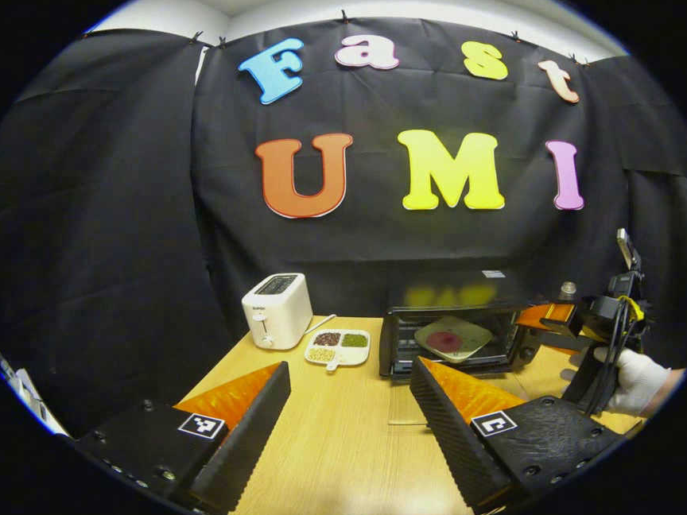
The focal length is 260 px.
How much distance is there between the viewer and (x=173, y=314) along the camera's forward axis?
0.606 m

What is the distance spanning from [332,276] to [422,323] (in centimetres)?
31.5

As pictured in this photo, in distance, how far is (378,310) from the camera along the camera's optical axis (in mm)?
766

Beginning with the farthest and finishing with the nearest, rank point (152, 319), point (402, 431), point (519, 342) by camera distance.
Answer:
1. point (152, 319)
2. point (519, 342)
3. point (402, 431)

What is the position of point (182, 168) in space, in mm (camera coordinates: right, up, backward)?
(-477, 298, -597)

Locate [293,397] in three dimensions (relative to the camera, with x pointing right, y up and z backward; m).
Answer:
(-0.097, -0.297, -0.402)

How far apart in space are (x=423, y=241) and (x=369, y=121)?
0.443 m

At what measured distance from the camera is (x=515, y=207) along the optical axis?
64.7 cm

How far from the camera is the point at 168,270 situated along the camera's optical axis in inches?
23.39

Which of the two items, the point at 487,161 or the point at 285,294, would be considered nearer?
the point at 285,294

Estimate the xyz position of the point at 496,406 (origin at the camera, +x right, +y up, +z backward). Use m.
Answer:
(0.066, -0.074, -0.077)

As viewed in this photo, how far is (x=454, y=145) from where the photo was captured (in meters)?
0.642

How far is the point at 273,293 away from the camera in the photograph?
54.6cm

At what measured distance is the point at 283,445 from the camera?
285 mm

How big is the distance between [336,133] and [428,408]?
0.769 metres

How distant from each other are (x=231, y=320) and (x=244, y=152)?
64.5 cm

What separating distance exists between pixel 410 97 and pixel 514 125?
1.195 ft

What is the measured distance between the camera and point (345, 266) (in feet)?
2.457

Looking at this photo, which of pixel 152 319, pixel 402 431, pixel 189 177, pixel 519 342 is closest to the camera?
pixel 402 431

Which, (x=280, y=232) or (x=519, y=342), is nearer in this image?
(x=519, y=342)

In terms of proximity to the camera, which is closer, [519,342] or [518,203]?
[519,342]

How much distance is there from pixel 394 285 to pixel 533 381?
38.3cm

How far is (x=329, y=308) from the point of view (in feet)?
2.572
